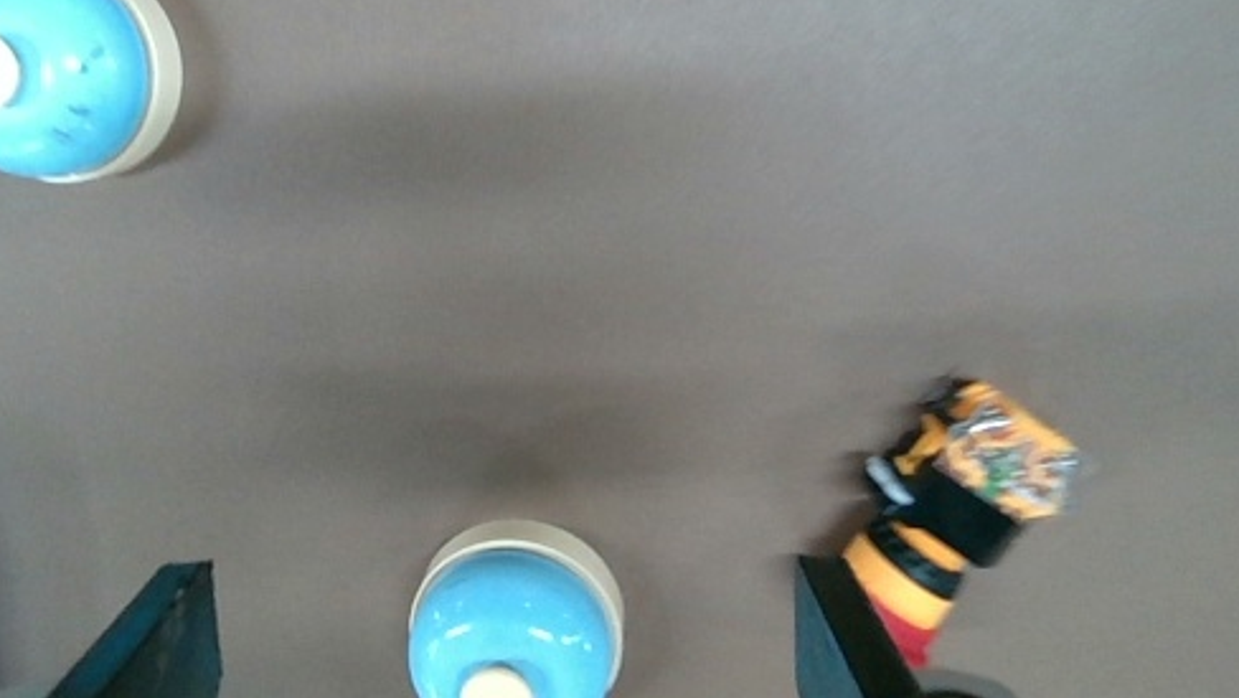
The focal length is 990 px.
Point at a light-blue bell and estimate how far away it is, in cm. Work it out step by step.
Location: (516, 612)
Edges: (410, 639), (620, 639)
Apparent size = 620 - 410 = 210 px
True size ~ 5.9 cm
Depth = focal length * true size / apparent size = 990 * 5.9 / 210 = 27.8 cm
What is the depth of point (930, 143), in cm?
26.4
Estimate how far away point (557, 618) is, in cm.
26.7
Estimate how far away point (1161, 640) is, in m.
0.280
